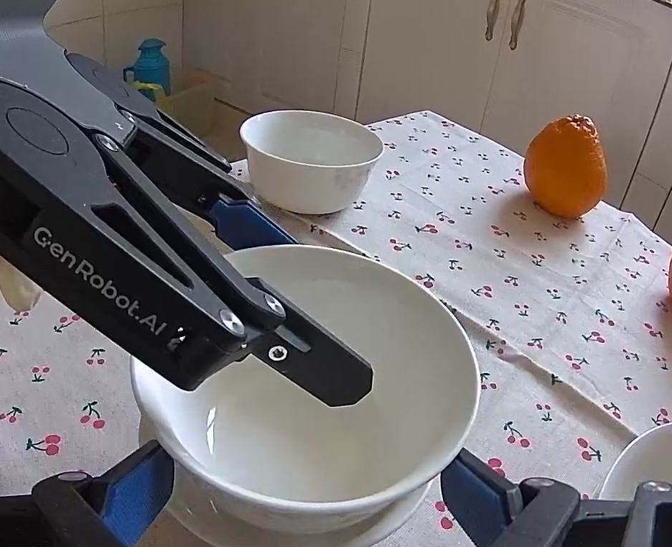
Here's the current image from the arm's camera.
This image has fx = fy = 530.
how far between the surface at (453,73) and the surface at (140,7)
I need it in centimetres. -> Straight line: 115 cm.
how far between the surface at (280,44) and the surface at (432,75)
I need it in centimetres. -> Straight line: 55 cm.
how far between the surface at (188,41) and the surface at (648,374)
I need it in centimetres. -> Straight line: 194 cm.
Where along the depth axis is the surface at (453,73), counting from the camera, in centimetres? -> It's 120 cm away.
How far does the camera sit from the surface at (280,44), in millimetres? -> Maybe 1541 mm.
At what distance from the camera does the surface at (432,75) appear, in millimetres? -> I'd estimate 1239 mm.
